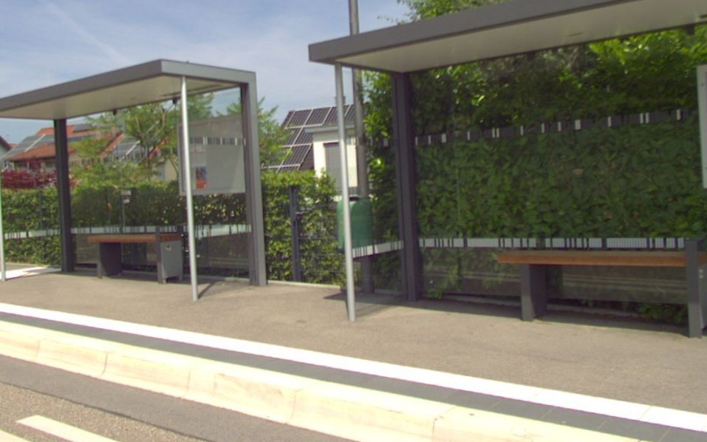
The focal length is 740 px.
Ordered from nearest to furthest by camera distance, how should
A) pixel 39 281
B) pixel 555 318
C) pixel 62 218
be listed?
1. pixel 555 318
2. pixel 39 281
3. pixel 62 218

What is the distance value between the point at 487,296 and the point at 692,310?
6.23 ft

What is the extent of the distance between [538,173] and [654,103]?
3.64ft

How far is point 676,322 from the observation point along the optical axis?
22.5 feet

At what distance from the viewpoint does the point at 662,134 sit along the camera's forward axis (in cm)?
659

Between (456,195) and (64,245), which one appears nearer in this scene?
(456,195)

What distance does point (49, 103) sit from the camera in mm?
9179

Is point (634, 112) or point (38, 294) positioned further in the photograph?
point (38, 294)

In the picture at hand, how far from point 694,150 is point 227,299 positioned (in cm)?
473

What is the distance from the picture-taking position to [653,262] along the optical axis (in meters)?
6.33

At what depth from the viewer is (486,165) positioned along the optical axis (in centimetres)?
759

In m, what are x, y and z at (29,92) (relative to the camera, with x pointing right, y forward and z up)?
(-4.20, 9.03, 1.62)

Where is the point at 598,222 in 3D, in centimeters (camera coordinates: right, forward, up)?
(215, 705, -1)

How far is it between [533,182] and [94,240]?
20.2ft

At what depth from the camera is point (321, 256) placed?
10184 millimetres

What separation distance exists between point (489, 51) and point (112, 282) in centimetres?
576

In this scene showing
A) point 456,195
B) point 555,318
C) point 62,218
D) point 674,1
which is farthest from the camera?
point 62,218

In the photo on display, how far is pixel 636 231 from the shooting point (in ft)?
22.5

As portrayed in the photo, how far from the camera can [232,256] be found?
35.4 feet

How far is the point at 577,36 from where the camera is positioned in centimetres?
721

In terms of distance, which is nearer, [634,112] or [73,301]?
[634,112]

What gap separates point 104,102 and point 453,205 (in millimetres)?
4776

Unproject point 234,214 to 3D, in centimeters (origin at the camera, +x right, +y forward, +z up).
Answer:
(-173, 1055, 8)
